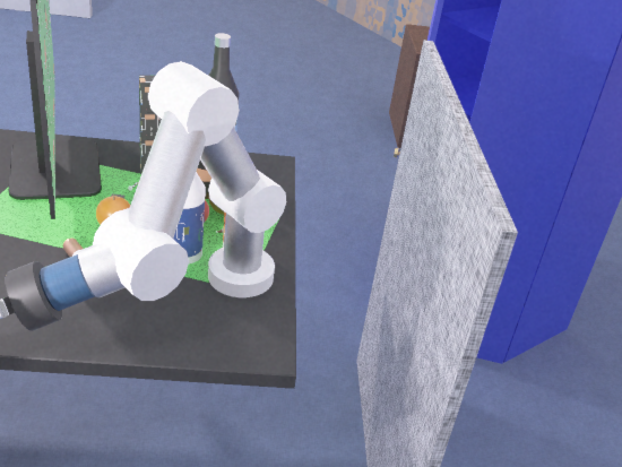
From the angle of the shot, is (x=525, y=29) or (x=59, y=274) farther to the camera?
(x=525, y=29)

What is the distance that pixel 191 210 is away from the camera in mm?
1235

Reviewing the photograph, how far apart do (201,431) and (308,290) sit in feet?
2.055

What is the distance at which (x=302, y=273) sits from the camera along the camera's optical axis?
2339 mm

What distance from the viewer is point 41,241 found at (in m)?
1.301

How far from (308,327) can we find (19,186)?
3.189ft

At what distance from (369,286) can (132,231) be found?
4.780 ft

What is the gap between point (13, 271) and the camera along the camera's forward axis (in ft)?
3.057

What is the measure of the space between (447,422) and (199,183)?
1.822ft

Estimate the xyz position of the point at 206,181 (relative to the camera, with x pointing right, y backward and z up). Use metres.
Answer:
(-0.206, -1.452, 0.102)

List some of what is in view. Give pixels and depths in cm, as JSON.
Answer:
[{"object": "monitor", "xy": [70, 153], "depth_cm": 153.9}]

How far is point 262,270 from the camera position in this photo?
49.19 inches

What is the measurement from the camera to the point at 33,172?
1.462 metres

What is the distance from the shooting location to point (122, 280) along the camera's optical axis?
93.1cm

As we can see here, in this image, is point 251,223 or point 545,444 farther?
point 545,444

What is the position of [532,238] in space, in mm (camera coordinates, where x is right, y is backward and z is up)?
(558, -1858, -11)

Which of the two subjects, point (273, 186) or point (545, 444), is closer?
point (273, 186)

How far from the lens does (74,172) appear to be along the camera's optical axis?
1.480 metres
